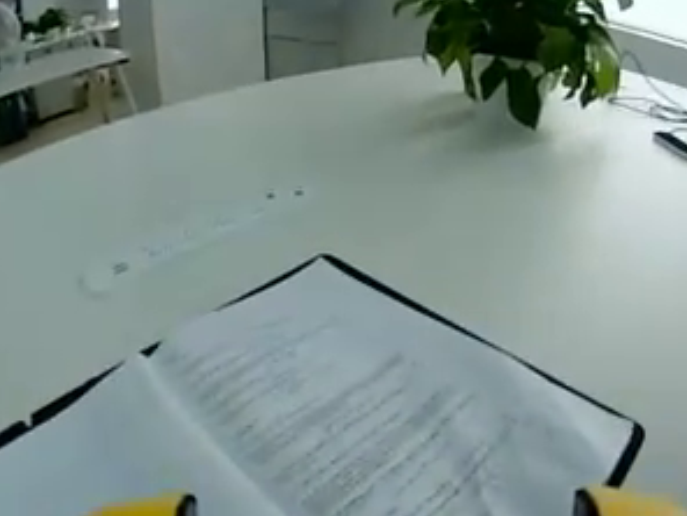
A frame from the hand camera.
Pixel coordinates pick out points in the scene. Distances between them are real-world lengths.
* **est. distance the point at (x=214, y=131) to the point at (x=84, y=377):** 23 inches
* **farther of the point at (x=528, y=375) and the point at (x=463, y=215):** the point at (x=463, y=215)
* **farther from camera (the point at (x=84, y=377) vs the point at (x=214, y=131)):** the point at (x=214, y=131)
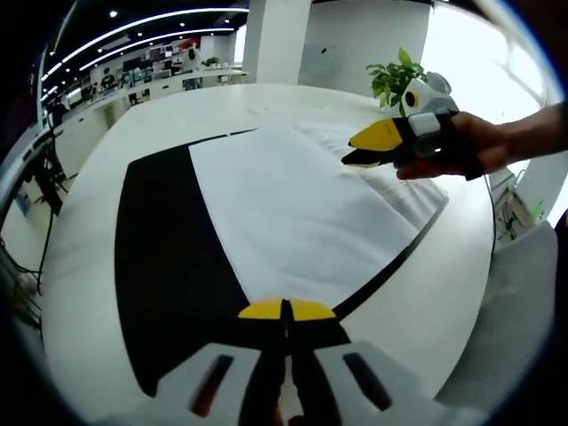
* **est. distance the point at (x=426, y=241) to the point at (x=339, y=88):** 123 inches
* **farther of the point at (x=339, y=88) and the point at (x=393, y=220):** the point at (x=339, y=88)
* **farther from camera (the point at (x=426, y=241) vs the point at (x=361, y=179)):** the point at (x=361, y=179)
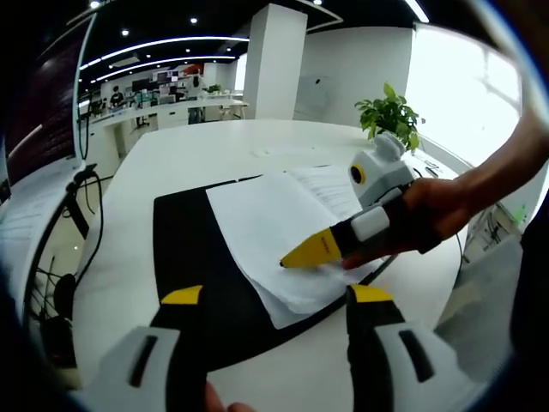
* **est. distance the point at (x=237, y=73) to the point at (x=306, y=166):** 273 inches
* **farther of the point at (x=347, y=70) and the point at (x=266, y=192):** the point at (x=347, y=70)
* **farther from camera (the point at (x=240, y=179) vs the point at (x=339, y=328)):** the point at (x=240, y=179)
